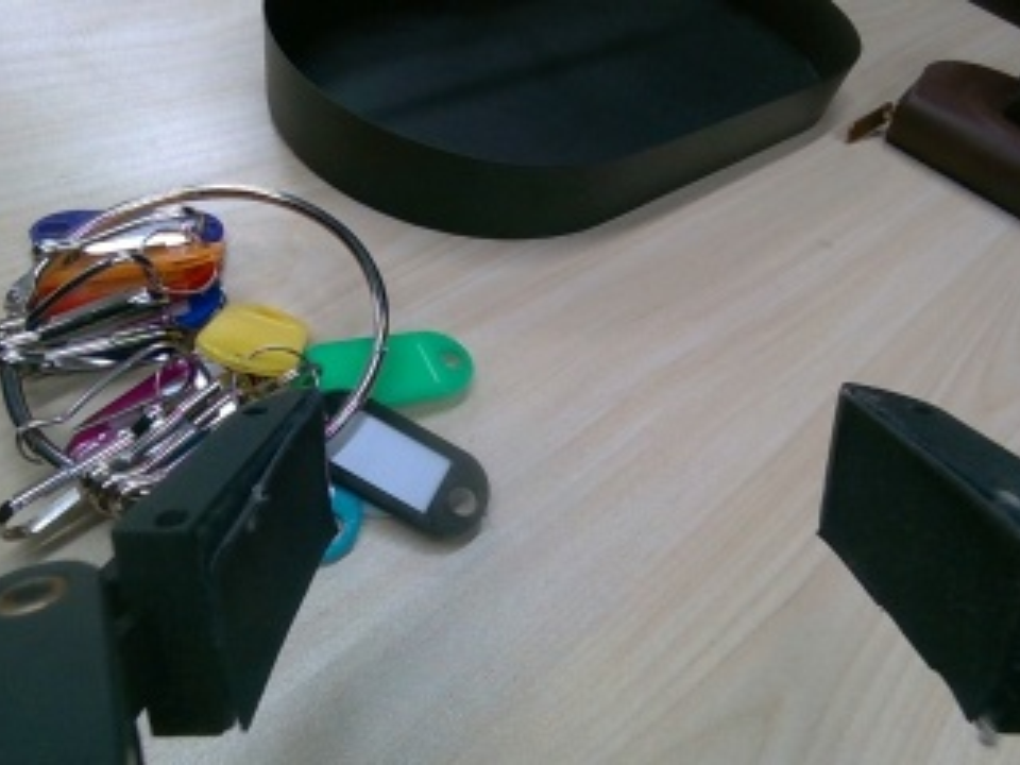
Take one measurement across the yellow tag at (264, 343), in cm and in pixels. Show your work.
Actual size ≈ 2.4 cm
Edges: (208, 325), (302, 356)
Apparent size = sqrt((302 - 208)^2 + (356 - 325)^2) = 99 px
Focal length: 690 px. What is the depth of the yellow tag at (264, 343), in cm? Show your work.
Distance = focal length * actual size / apparent size = 690 * 2.4 / 99 = 16.7 cm
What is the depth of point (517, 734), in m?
0.137
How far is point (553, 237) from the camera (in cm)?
23.3
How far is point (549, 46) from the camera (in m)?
0.314
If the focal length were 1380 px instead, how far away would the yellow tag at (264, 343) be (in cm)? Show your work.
Distance = focal length * actual size / apparent size = 1380 * 2.4 / 99 = 33.5 cm
